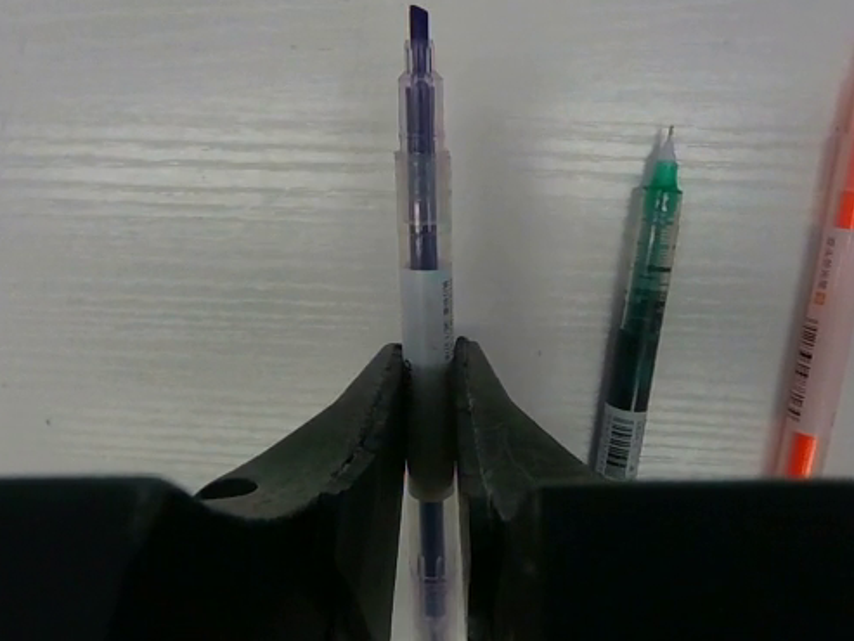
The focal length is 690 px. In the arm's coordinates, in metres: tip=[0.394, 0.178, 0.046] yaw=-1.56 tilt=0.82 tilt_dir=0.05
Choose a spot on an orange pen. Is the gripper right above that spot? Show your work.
Orange pen: pixel (842, 258)
Going straight down, the gripper lands at: (431, 360)
Offset right in the image: about 0.093 m
Offset up in the image: about 0.020 m
Image right, in the arm's axes = (cos(yaw), sin(yaw)) = (cos(-1.56), sin(-1.56)) = (0.011, -1.000)
Image up, in the arm's axes = (-sin(yaw), cos(yaw)) = (1.000, 0.011)
Move = offset right * image right + offset up * image up = 0.093 * (0.011, -1.000) + 0.020 * (1.000, 0.011) = (0.021, -0.093) m
Target = tip + move = (0.394, 0.178) + (0.021, -0.093) = (0.415, 0.085) m
Distance to move = sqrt(0.021^2 + (-0.093)^2) = 0.095 m
Lined up (within 0.02 m)? 0.095 >= 0.02, so no
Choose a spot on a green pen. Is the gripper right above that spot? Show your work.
Green pen: pixel (640, 310)
Going straight down, the gripper lands at: (431, 360)
Offset right in the image: about 0.047 m
Offset up in the image: about 0.009 m
Image right, in the arm's axes = (cos(yaw), sin(yaw)) = (cos(-1.56), sin(-1.56)) = (0.011, -1.000)
Image up, in the arm's axes = (-sin(yaw), cos(yaw)) = (1.000, 0.011)
Move = offset right * image right + offset up * image up = 0.047 * (0.011, -1.000) + 0.009 * (1.000, 0.011) = (0.010, -0.047) m
Target = tip + move = (0.394, 0.178) + (0.010, -0.047) = (0.404, 0.131) m
Distance to move = sqrt(0.010^2 + (-0.047)^2) = 0.048 m
Lined up (within 0.02 m)? 0.048 >= 0.02, so no
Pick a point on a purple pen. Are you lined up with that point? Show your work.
Purple pen: pixel (423, 181)
Going straight down, the gripper lands at: (431, 360)
Offset right in the image: about 0.000 m
Offset up in the image: about 0.037 m
Image right, in the arm's axes = (cos(yaw), sin(yaw)) = (cos(-1.56), sin(-1.56)) = (0.011, -1.000)
Image up, in the arm's axes = (-sin(yaw), cos(yaw)) = (1.000, 0.011)
Move = offset right * image right + offset up * image up = 0.000 * (0.011, -1.000) + 0.037 * (1.000, 0.011) = (0.037, 0.000) m
Target = tip + move = (0.394, 0.178) + (0.037, 0.000) = (0.431, 0.178) m
Distance to move = sqrt(0.037^2 + 0.000^2) = 0.037 m
Lined up (within 0.02 m)? 0.037 >= 0.02, so no
